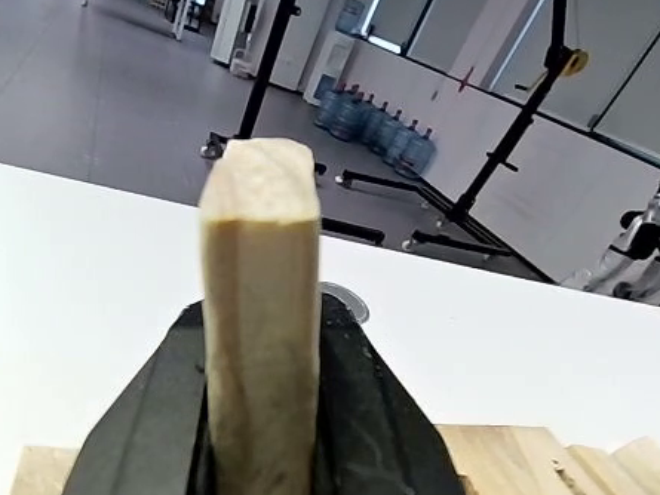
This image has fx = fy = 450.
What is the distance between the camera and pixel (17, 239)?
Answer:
29.9 centimetres.
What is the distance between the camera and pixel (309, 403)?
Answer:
6.0 centimetres.
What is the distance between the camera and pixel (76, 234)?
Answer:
33.3 centimetres.
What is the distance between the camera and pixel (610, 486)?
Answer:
31.5 centimetres.
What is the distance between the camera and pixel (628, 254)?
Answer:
199.4 centimetres.
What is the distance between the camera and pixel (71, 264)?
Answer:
30.3 centimetres.
